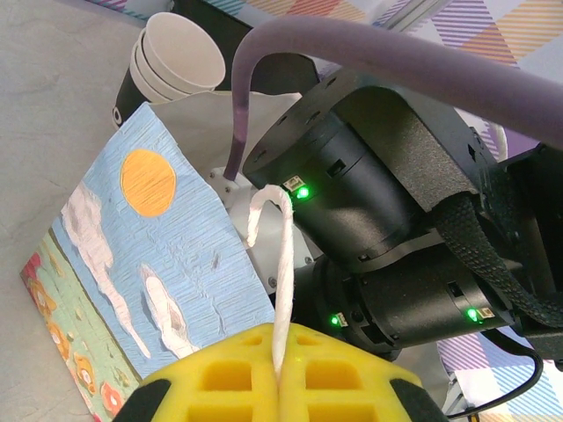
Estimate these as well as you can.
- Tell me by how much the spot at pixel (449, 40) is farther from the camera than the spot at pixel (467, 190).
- About 594 mm
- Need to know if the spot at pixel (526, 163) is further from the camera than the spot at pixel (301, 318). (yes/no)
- No
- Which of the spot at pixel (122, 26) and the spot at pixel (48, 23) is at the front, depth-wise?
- The spot at pixel (48, 23)
